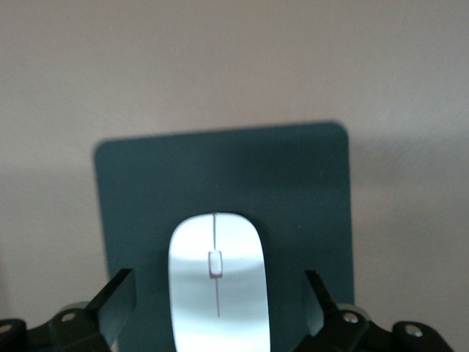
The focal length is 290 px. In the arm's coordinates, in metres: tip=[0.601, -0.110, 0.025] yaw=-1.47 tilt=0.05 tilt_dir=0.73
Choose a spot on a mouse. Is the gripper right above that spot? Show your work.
Mouse: at (218, 302)
Where the gripper would land: (219, 286)
Gap right in the picture ≈ 0.000 m
Gap up in the picture ≈ -0.009 m
Picture right, in the arm's axes = (cos(yaw), sin(yaw)) = (cos(-1.47), sin(-1.47)) = (0.101, -0.995)
Picture up, in the arm's axes = (-sin(yaw), cos(yaw)) = (0.995, 0.101)
Move = gap right * picture right + gap up * picture up = 0.000 * (0.101, -0.995) + (-0.009) * (0.995, 0.101) = (-0.009, -0.001) m
Goal = tip + move = (0.601, -0.110) + (-0.009, -0.001) = (0.592, -0.111) m
Length of the move = sqrt((-0.009)^2 + (-0.001)^2) = 0.009 m
Lined up (within 0.02 m)? 0.009 < 0.02, so yes
